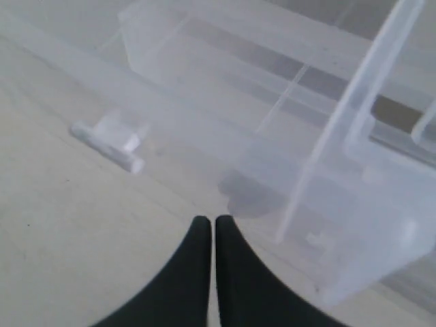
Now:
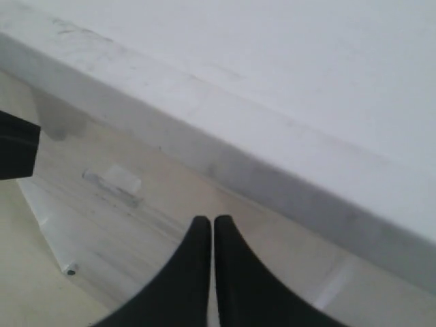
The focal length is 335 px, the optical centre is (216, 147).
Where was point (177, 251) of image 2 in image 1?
on the gripper
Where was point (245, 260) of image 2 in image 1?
on the gripper
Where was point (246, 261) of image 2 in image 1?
on the gripper
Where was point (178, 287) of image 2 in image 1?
on the gripper
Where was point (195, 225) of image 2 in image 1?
on the gripper
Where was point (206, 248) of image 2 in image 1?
on the gripper
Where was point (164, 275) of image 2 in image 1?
on the gripper
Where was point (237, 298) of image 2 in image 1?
on the gripper
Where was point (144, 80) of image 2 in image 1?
out of view
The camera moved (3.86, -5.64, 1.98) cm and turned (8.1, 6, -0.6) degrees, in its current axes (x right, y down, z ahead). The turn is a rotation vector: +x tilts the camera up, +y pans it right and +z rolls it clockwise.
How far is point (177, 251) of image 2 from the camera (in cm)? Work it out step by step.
In image 1: it moves with the camera, so can't triangulate
Estimated depth ≈ 9.0 cm
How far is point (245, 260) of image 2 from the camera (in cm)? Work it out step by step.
In image 1: it moves with the camera, so can't triangulate
Estimated depth ≈ 8.5 cm
